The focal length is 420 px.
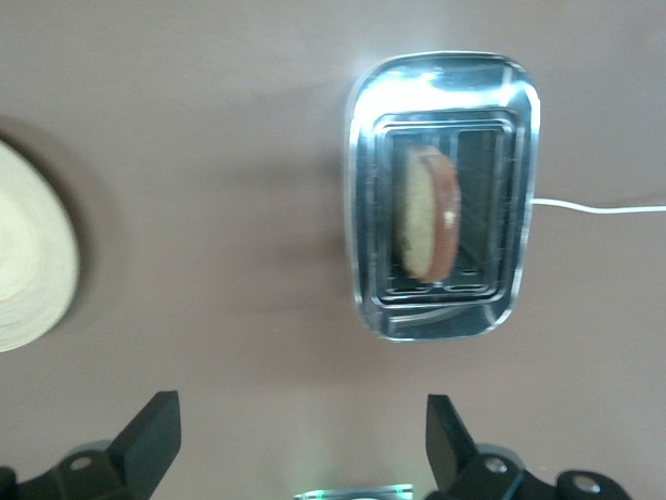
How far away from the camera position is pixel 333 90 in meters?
0.491

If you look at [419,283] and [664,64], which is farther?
[664,64]

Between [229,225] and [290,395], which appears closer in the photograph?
[229,225]

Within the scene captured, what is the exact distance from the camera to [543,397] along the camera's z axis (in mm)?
641

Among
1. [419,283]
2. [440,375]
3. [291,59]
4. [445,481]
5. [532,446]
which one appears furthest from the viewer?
[532,446]

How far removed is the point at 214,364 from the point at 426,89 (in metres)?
0.476

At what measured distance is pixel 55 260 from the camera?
0.523m

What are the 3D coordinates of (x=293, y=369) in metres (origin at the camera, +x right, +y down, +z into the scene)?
(-0.058, 0.174, 0.614)

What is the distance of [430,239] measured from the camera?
12.30 inches

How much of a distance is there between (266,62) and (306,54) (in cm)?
4.7

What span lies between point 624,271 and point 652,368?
178 mm

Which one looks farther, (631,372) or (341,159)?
(631,372)

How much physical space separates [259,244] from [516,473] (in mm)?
474

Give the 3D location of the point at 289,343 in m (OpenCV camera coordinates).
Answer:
(-0.063, 0.133, 0.600)

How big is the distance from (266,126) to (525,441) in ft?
2.047

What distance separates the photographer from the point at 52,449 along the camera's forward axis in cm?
65.4

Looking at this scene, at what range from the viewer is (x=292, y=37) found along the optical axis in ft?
1.547

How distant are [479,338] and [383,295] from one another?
0.964ft

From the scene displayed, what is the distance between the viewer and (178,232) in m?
0.544

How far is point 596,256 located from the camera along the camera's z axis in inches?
22.29

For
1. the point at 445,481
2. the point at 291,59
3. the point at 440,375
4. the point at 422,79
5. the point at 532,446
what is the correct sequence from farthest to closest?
the point at 532,446 → the point at 440,375 → the point at 291,59 → the point at 422,79 → the point at 445,481

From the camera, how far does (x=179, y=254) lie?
553mm

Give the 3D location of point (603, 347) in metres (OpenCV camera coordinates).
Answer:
(0.402, 0.145, 0.614)
